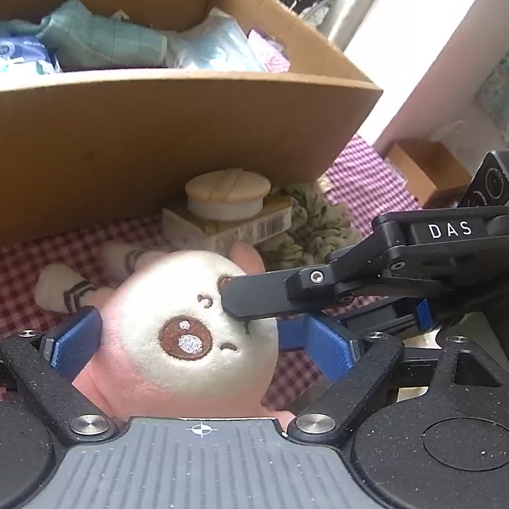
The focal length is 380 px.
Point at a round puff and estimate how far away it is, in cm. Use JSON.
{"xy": [228, 196], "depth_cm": 21.8}
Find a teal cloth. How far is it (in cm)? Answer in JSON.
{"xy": [99, 38], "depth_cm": 31.7}
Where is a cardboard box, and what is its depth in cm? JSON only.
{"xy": [99, 154], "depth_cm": 17.9}
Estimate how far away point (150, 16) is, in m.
0.39
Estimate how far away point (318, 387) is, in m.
0.21
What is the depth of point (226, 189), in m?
0.22
